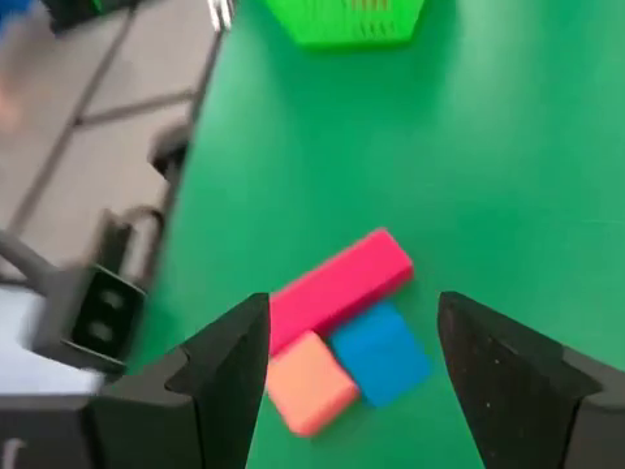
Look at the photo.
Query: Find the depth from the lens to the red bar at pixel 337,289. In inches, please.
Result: It's roughly 7 in from the lens.
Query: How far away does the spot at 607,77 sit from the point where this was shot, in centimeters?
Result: Maybe 22 cm.
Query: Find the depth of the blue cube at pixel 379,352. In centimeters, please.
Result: Roughly 17 cm from the viewpoint.
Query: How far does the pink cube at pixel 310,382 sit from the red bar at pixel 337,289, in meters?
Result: Around 0.04 m.
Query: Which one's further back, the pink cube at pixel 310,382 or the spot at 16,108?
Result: The farther one is the spot at 16,108.
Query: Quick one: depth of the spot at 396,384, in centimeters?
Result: Approximately 17 cm.
